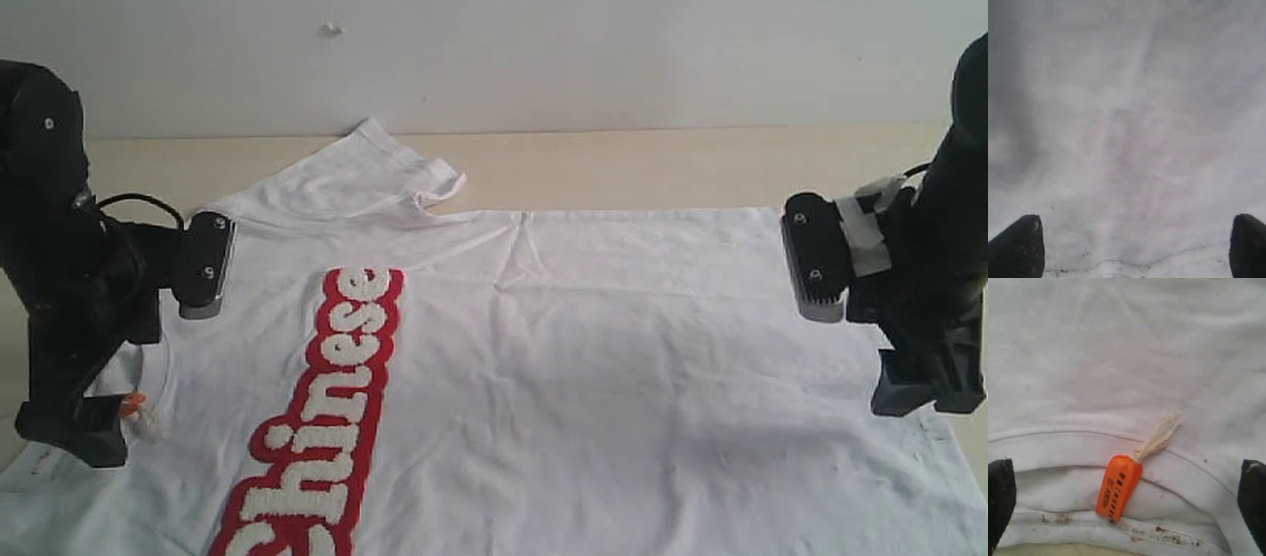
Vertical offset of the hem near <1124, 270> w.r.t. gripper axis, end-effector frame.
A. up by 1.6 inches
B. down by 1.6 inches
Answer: B. down by 1.6 inches
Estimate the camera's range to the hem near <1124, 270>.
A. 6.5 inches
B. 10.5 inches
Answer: A. 6.5 inches
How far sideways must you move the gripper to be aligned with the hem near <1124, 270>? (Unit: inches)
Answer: left by 0.3 inches
